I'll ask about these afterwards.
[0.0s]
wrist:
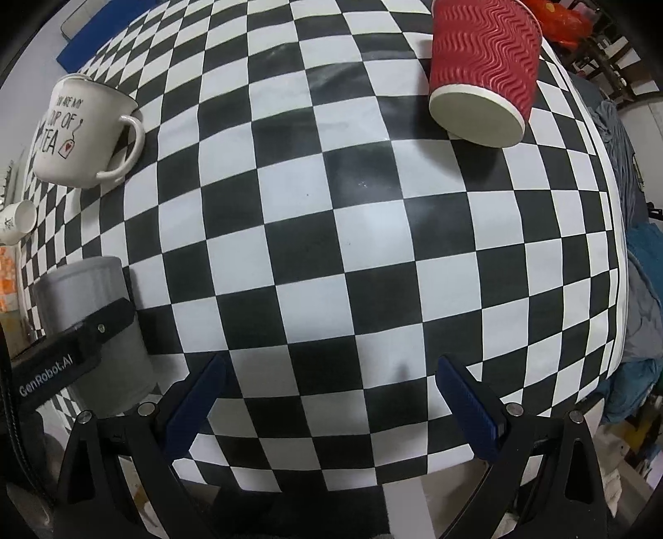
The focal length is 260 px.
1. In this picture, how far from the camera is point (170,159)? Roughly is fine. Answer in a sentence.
Seen from the camera, point (170,159) lies at a depth of 157 mm.
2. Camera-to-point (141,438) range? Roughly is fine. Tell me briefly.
The camera sees point (141,438) at a depth of 48 mm.
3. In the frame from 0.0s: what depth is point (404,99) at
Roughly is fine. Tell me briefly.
Point (404,99) has a depth from the camera of 142 mm.
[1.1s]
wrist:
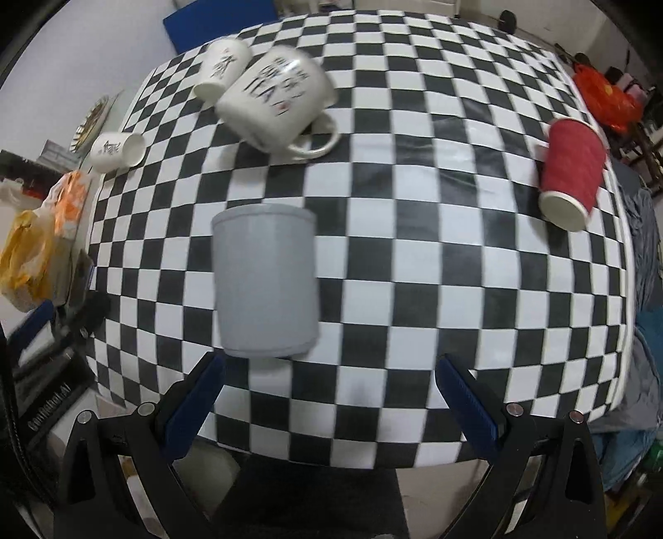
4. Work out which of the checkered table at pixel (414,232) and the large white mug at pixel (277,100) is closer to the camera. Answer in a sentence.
Out of the checkered table at pixel (414,232) and the large white mug at pixel (277,100), closest to the camera is the large white mug.
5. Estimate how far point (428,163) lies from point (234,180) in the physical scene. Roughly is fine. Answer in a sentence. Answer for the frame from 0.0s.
Taking depth into account, point (234,180) and point (428,163) are 130 mm apart.
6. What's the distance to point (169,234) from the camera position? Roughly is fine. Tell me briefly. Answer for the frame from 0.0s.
In camera coordinates, point (169,234) has a depth of 162 mm.
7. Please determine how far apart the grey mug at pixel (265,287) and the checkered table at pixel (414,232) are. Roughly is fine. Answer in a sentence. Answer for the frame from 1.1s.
Going straight from the grey mug at pixel (265,287) to the checkered table at pixel (414,232) covers 145 mm.
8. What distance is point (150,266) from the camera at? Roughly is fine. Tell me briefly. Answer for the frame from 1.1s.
Along the camera's viewing axis, point (150,266) is 266 mm out.
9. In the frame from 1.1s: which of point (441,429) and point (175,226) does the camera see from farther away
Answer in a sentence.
Between point (441,429) and point (175,226), the greater distance from the camera belongs to point (175,226).
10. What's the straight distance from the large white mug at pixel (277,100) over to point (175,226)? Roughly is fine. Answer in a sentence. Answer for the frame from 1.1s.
distance from the large white mug at pixel (277,100) to point (175,226) is roughly 189 mm
